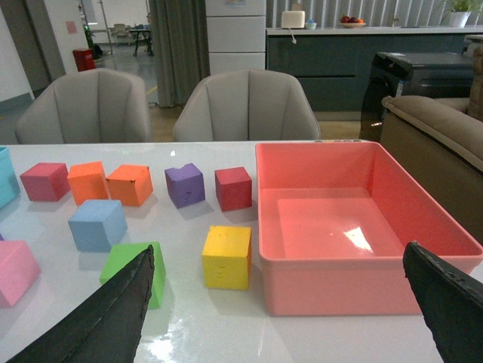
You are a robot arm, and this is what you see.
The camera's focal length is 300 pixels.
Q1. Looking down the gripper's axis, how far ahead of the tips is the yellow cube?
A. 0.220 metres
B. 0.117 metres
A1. A. 0.220 metres

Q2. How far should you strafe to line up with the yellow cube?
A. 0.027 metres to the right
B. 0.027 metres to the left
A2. B. 0.027 metres to the left

